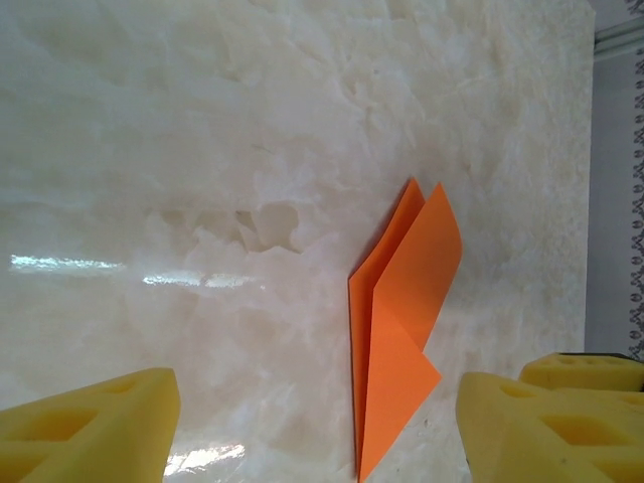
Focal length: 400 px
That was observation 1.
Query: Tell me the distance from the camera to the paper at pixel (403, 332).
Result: Around 27.3 centimetres
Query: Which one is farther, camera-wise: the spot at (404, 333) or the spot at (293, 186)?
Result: The spot at (404, 333)
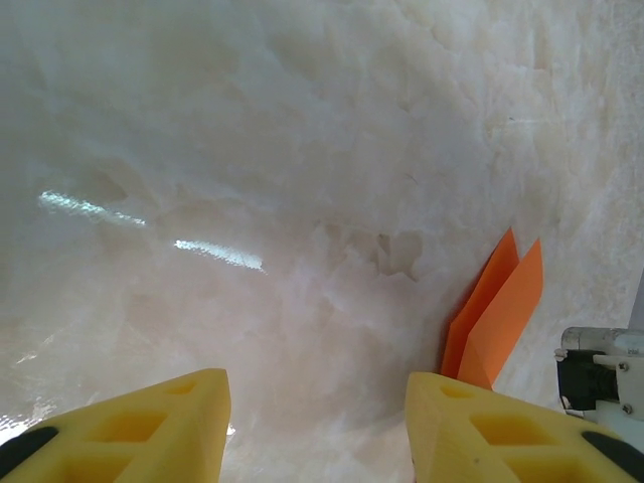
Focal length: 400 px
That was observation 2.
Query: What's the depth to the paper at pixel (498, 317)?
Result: Around 29.1 centimetres
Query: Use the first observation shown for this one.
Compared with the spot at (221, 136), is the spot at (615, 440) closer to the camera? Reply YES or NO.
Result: YES
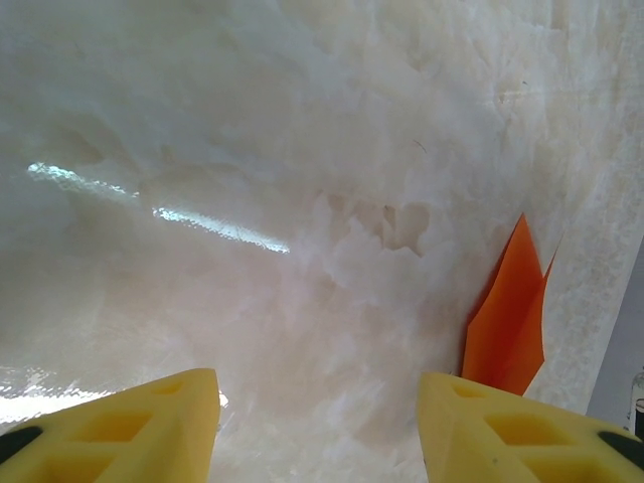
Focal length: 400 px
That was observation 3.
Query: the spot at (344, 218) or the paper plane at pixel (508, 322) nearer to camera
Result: The spot at (344, 218)
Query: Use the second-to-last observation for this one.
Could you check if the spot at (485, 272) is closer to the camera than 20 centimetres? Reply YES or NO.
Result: NO
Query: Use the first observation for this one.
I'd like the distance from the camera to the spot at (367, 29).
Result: Around 26.1 centimetres
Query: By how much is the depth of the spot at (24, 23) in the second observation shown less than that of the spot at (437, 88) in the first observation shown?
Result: 21.5 centimetres
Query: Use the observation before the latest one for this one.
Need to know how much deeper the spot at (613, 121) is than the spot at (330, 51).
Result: Around 24.1 centimetres
